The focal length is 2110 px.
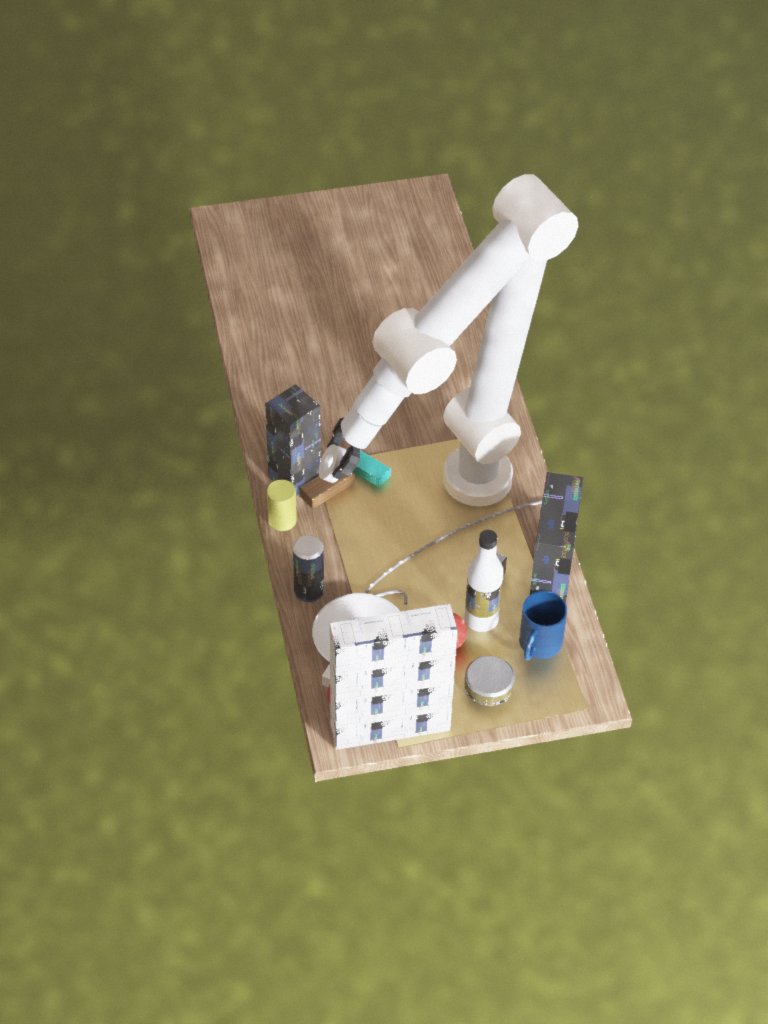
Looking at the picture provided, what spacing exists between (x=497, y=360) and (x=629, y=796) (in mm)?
1274

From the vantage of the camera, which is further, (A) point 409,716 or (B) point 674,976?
(B) point 674,976

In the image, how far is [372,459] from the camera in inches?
153.49

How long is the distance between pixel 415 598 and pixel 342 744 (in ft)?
1.109

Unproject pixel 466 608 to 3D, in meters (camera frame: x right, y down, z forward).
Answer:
(0.143, 0.168, 3.665)

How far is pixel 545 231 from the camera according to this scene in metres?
3.387

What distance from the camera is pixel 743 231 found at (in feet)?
18.307

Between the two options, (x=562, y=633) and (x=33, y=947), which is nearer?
(x=562, y=633)

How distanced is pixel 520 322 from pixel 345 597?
0.574 metres

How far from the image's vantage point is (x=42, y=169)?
569.3 centimetres

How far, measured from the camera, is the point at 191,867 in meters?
4.369

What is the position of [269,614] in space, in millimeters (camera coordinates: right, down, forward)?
(-259, 232, 4776)

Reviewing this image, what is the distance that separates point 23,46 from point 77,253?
2.846ft

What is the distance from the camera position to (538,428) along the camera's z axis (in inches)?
202.25

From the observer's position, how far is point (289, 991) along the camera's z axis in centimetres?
419.7

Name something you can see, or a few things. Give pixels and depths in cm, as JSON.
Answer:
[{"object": "block", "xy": [324, 489], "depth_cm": 384.4}, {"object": "box", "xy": [556, 534], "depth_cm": 354.5}]

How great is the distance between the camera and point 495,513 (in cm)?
384.3
